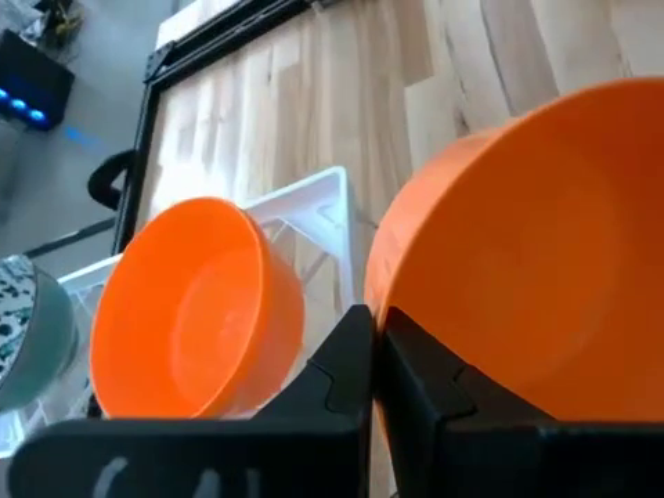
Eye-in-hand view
**the depth at the point at (522, 263) (cm)?**
15.0

**the depth at the point at (331, 140) (cm)?**
49.4

**the depth at the point at (72, 195) (cm)?**
265.8

**the depth at the point at (443, 296) (cm)?**
14.2

**the depth at the point at (522, 173) (cm)?**
13.3

**the depth at the point at (291, 60) (cm)?**
58.6

